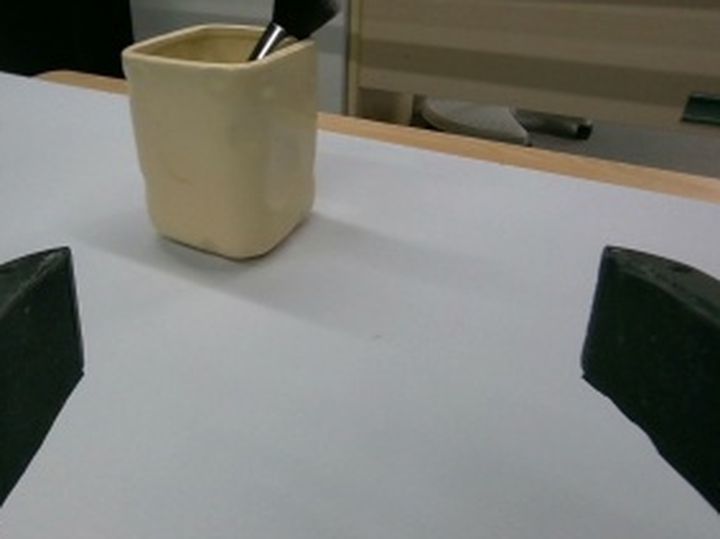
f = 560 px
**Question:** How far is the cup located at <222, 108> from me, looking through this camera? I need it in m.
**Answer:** 0.254 m

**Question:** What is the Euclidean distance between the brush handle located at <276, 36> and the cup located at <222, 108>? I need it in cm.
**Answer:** 6.0 cm

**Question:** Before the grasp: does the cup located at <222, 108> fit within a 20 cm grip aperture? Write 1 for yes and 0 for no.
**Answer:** 1

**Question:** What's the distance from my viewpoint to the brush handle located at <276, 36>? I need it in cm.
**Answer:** 28.6 cm

